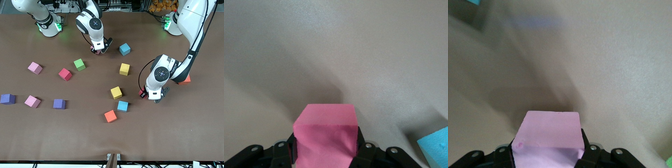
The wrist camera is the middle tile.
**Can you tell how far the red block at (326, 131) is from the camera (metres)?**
0.120 metres

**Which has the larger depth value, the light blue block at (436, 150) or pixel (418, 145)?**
pixel (418, 145)

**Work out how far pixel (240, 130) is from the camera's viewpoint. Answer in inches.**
8.5 inches

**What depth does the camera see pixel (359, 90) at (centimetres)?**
19.8 centimetres

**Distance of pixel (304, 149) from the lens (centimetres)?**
12.3 centimetres

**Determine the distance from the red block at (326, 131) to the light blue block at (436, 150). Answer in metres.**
0.164 metres

